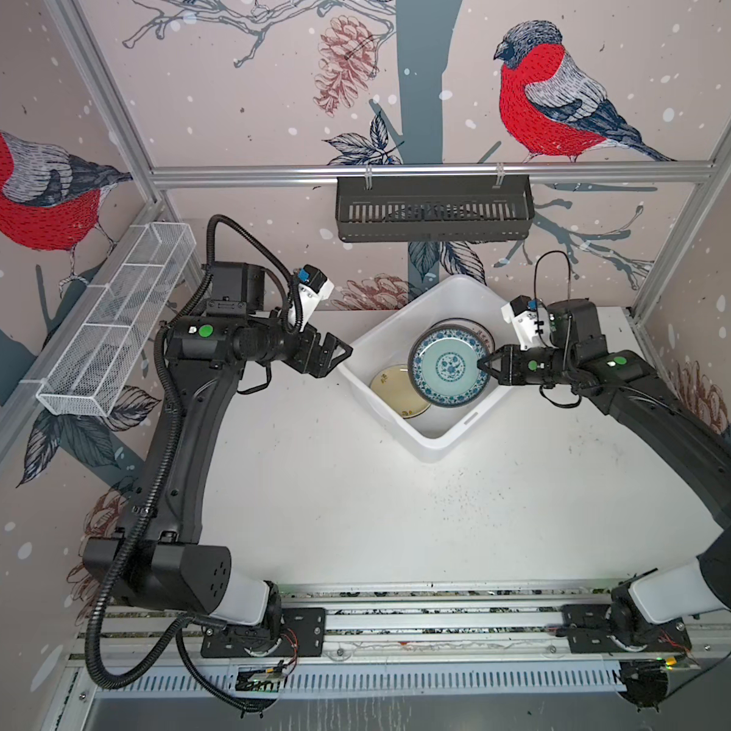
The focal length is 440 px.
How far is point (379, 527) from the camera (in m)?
0.862
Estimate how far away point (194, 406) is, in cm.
45.5
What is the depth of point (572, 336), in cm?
62.3
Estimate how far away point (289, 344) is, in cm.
62.4
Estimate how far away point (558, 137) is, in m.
0.921
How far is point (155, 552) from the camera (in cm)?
39.4
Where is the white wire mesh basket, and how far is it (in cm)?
(95, 368), 72.5 cm
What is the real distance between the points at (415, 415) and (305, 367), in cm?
41.5
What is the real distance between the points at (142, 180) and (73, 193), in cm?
18.6
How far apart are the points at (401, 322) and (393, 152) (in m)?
0.368
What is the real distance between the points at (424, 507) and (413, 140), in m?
0.757
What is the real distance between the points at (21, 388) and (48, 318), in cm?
13.1
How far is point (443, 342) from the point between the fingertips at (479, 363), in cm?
7.5
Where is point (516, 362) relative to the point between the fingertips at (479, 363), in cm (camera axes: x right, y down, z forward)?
4.5, -0.4, -9.4
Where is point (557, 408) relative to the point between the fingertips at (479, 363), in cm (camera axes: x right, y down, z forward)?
10.5, 6.7, -10.6
